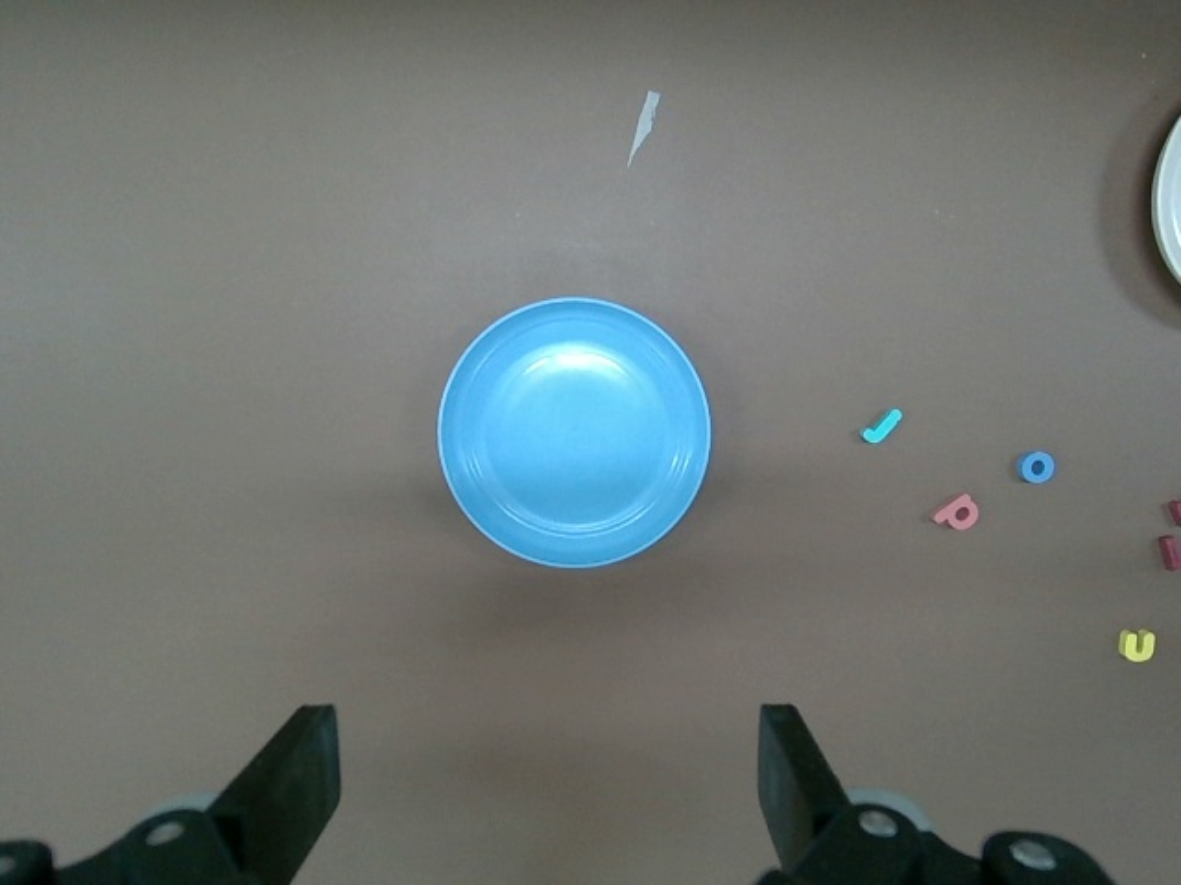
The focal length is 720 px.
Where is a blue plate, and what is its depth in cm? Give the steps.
Position in the image: (576, 410)
Opposite edges: (438, 432), (709, 432)
Size in the image = 709 − 438 = 271 px
Physical size ≈ 19.7 cm
Distance = focal length × physical size / size in the image = 720 × 19.7 / 271 = 52.3 cm
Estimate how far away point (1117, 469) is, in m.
0.553
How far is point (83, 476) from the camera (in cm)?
54.5
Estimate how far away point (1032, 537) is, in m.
0.560
